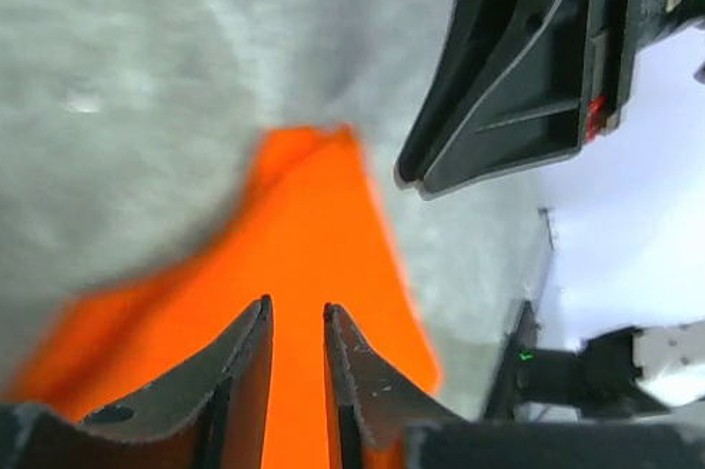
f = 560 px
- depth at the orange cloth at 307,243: 11.6 inches
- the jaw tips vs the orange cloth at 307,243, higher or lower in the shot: lower
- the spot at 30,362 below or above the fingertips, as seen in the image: below
